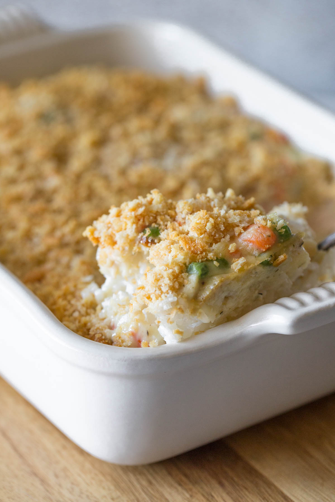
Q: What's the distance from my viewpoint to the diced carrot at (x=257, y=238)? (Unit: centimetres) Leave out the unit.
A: 35.0
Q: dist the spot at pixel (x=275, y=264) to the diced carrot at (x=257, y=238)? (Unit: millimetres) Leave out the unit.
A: 12
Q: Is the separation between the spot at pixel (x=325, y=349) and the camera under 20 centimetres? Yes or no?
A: no
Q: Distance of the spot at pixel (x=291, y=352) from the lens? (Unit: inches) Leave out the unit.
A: 14.1
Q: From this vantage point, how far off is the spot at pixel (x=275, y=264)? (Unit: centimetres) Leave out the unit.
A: 35.2
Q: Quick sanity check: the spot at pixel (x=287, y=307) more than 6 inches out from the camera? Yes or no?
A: yes
